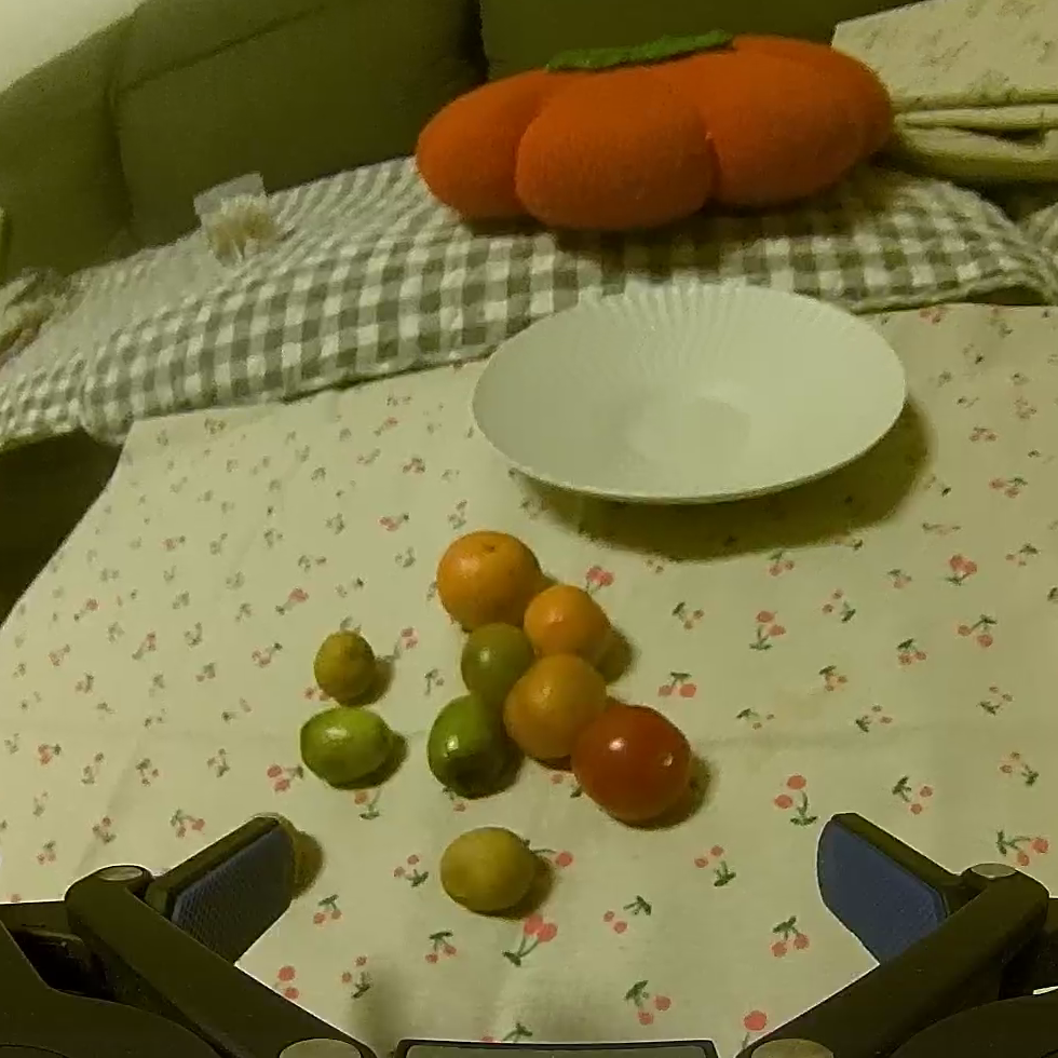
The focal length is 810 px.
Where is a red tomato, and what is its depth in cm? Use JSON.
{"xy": [632, 758], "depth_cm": 23.7}
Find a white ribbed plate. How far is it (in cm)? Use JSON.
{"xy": [686, 392], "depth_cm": 41.4}
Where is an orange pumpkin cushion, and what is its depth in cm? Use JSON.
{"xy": [751, 124], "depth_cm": 41.0}
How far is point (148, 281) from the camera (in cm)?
79.6
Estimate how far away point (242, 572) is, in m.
0.397
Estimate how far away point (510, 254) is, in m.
0.494
